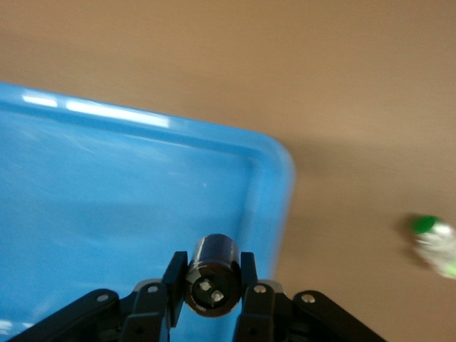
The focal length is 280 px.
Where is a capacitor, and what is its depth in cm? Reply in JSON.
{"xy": [212, 278], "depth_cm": 13.5}
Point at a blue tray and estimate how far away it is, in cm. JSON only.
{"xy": [111, 188], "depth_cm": 25.9}
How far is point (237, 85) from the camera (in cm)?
25.3
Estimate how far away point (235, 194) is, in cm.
26.8
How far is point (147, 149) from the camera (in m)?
0.256
